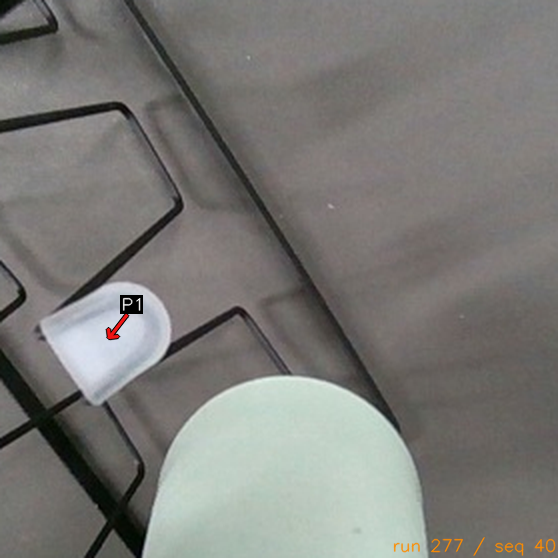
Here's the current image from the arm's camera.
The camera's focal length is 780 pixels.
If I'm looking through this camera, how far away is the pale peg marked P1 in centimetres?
15.8 cm
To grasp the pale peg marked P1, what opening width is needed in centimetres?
2.5 cm
